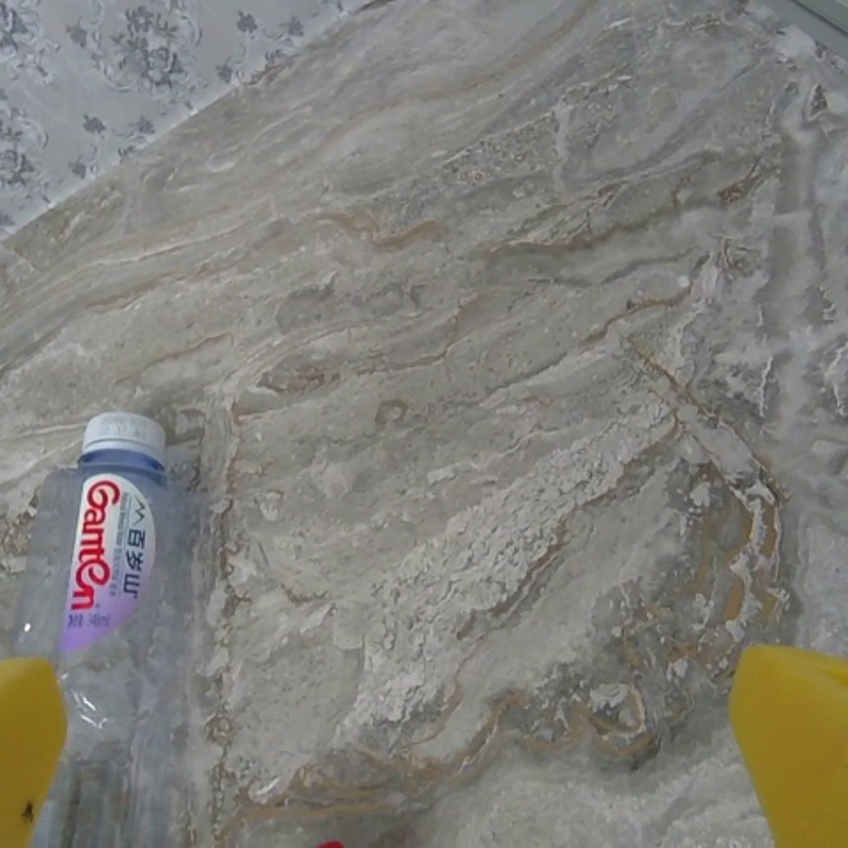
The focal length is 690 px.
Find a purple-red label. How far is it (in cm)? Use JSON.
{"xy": [113, 548], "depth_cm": 24.2}
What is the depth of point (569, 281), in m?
0.280
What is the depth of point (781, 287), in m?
0.248
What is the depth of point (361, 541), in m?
0.264
